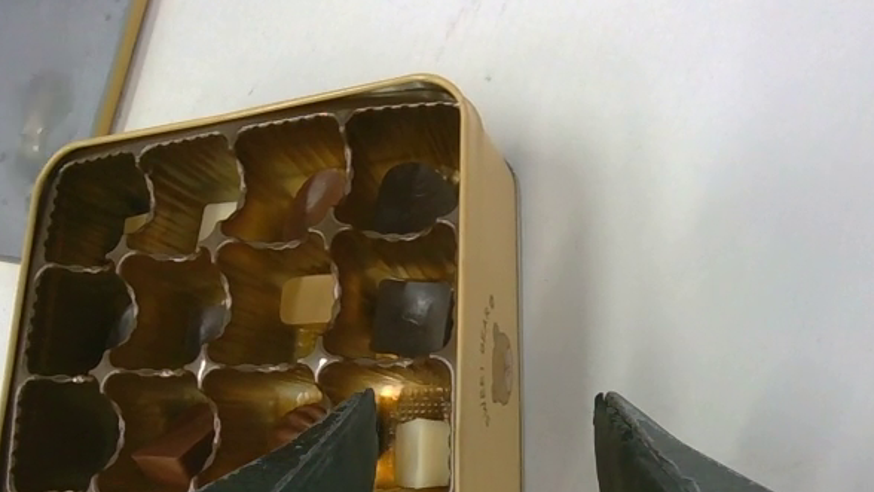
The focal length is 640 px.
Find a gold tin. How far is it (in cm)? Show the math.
Pixel: (167, 254)
Edges: (6, 385), (517, 379)
Size in pixels = √((517 − 6)² + (385 − 379)²) = 511 px
Real size ≈ 18.8 cm
Depth = focal length × real size ÷ size in pixels = 640 × 18.8 ÷ 511 = 23.5 cm
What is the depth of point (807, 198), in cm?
21.6
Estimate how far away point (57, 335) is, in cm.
24.3
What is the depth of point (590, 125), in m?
0.245
